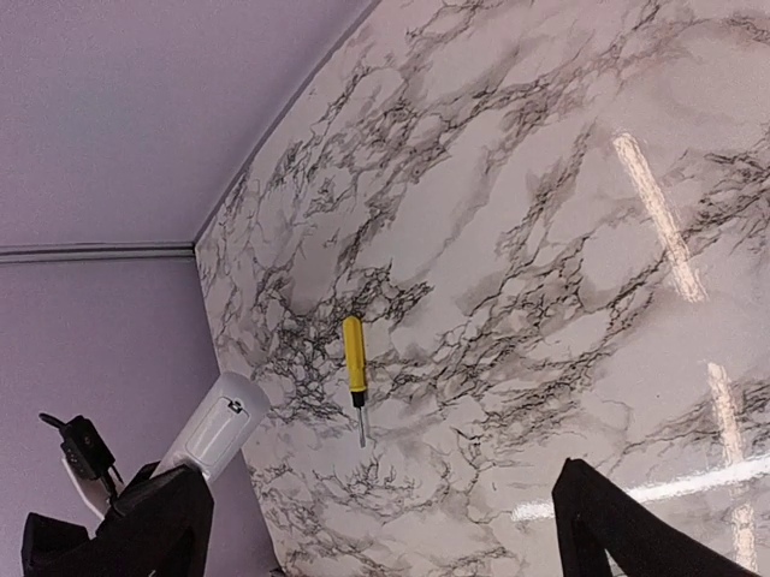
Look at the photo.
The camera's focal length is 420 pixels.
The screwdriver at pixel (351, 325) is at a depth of 444mm.
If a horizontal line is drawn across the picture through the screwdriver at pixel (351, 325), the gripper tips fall below it.
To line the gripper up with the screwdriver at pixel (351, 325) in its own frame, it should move 27mm left and 149mm down.
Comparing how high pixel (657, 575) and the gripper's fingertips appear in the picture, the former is lower.
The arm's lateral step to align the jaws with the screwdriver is 27mm left.
